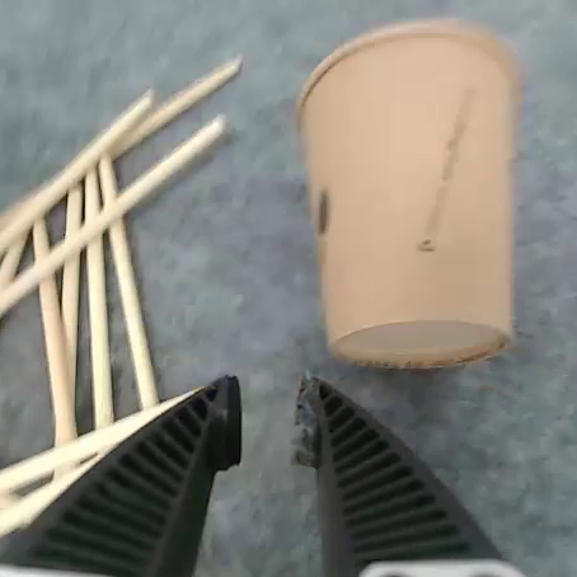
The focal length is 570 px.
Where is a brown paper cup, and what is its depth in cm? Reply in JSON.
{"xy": [407, 113], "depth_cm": 15.9}
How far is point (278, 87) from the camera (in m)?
0.257
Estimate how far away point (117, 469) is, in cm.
9.9
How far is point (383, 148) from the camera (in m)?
0.160
